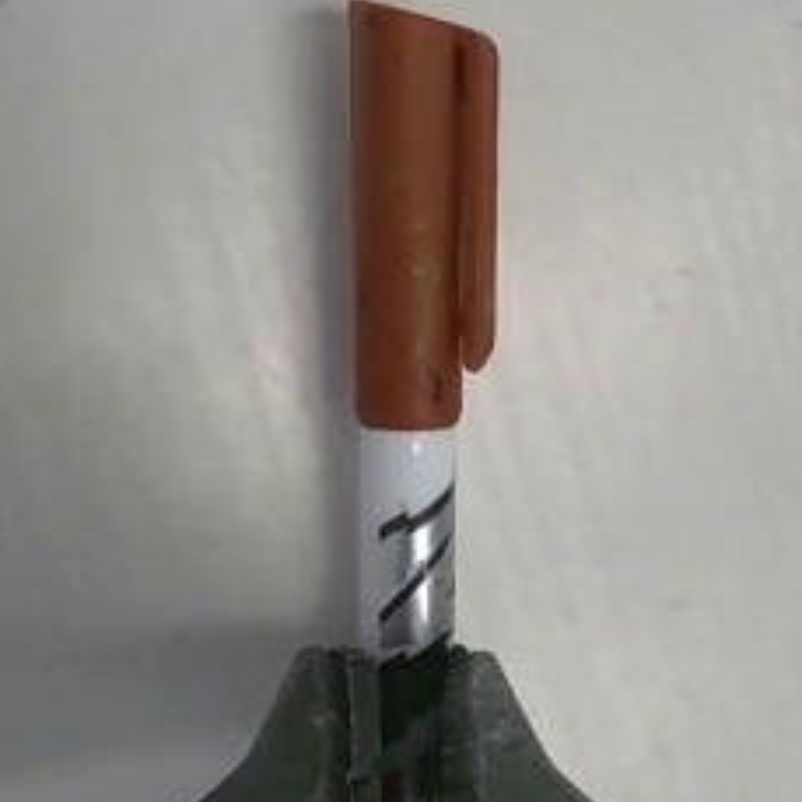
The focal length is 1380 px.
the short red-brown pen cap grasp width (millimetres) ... 14
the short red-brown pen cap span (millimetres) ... 39
